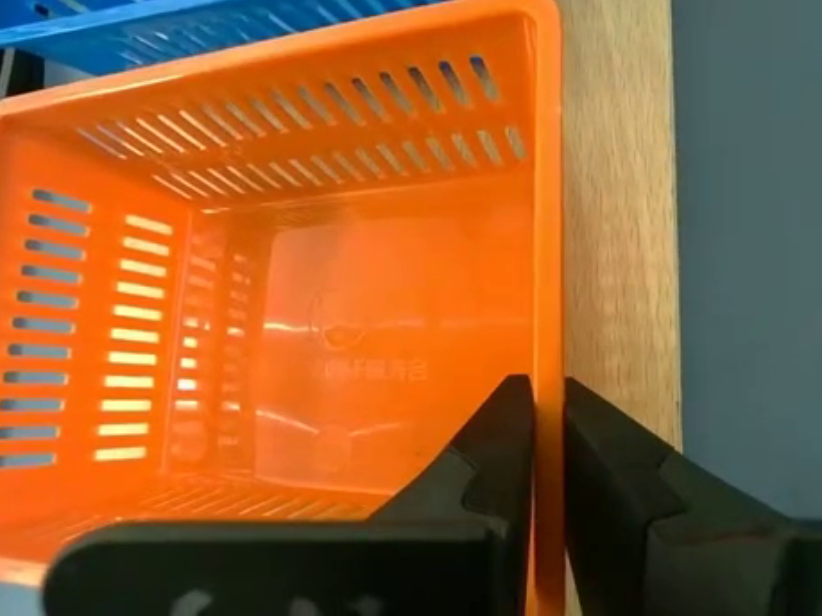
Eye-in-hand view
gripper tip distance to the shelf board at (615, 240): 6.6 centimeters
jaw tips to the orange basket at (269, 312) forward along the gripper's pointing direction: 8.2 centimeters
the orange basket left-right relation to gripper: Left
